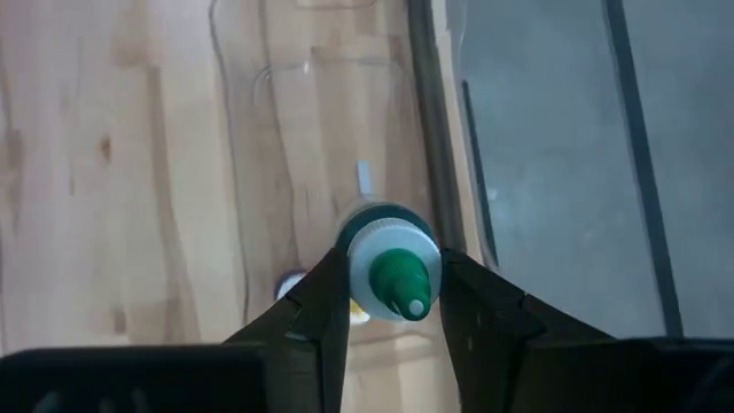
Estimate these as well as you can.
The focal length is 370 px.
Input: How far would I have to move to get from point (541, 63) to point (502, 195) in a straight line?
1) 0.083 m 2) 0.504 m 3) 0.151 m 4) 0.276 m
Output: 2
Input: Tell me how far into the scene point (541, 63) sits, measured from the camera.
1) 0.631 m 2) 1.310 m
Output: 2
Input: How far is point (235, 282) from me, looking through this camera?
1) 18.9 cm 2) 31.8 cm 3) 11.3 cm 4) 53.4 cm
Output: 2
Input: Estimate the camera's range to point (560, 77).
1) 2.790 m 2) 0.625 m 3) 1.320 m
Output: 3
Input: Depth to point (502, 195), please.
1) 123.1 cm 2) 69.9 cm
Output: 1
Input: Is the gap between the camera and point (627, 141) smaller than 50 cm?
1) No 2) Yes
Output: 1
